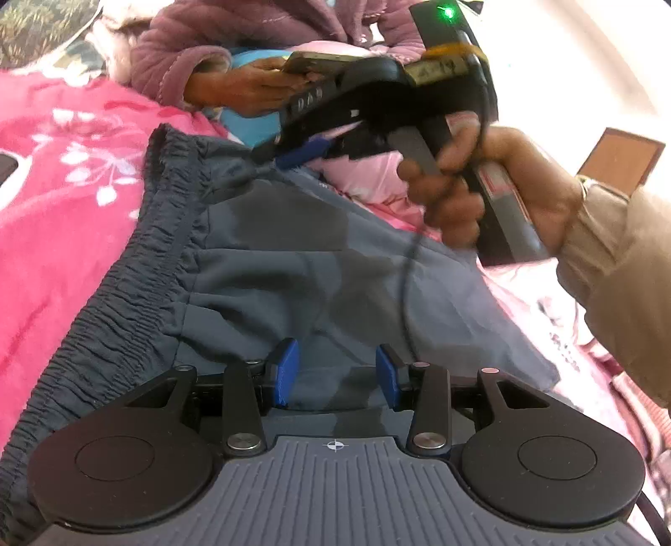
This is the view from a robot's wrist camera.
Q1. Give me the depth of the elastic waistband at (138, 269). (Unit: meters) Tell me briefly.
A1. The depth of the elastic waistband at (138, 269) is 0.117 meters.

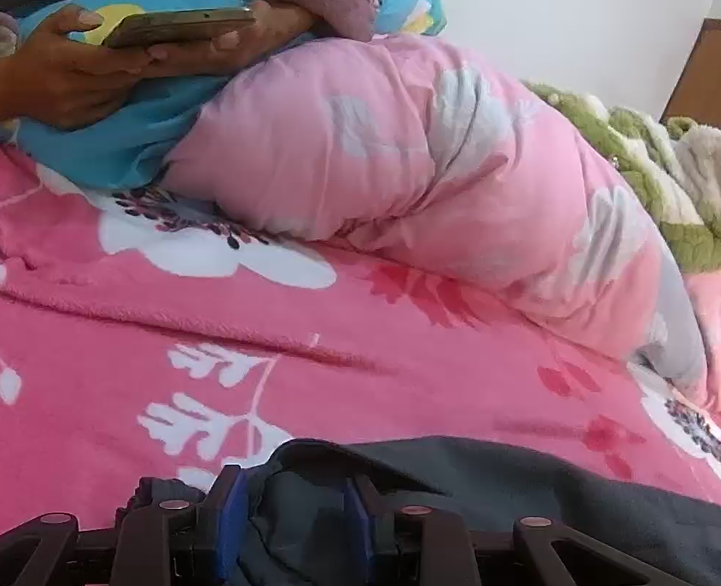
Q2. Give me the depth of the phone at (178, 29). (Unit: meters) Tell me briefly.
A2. The depth of the phone at (178, 29) is 0.280 meters.

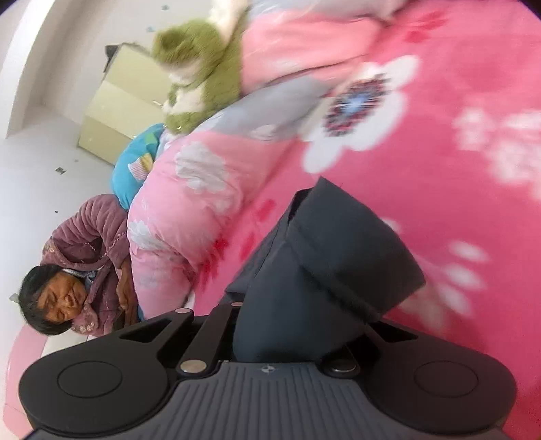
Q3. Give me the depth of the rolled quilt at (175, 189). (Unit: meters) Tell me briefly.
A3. The depth of the rolled quilt at (175, 189) is 0.453 meters.

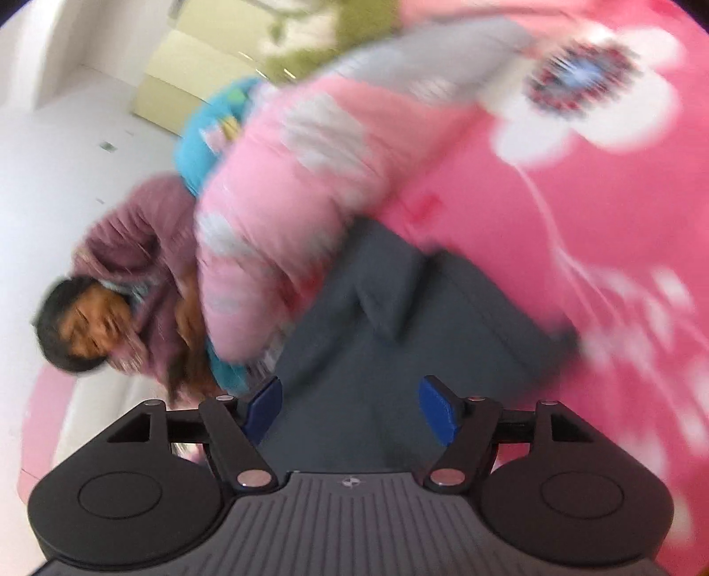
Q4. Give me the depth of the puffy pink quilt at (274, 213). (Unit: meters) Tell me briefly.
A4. The depth of the puffy pink quilt at (274, 213) is 0.378 meters.

